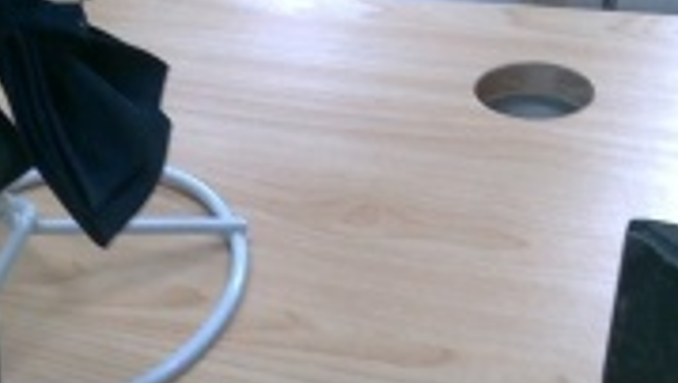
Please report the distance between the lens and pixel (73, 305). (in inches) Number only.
10.8
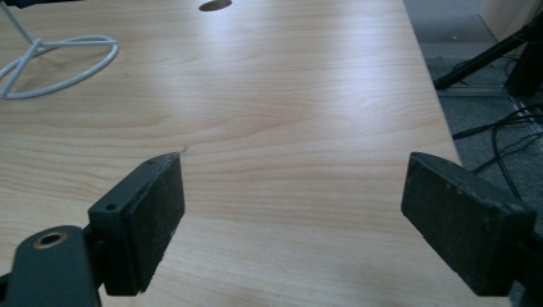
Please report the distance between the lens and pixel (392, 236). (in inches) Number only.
5.2
